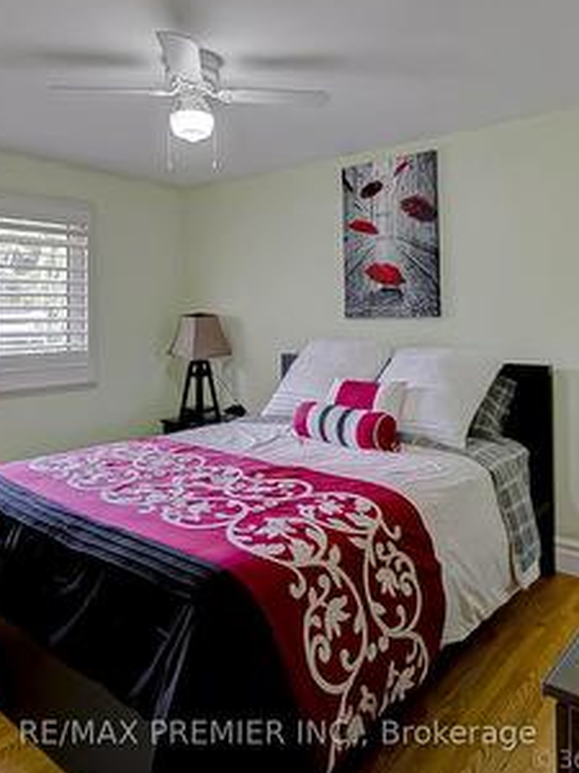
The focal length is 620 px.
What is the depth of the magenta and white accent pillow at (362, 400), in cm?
294.9
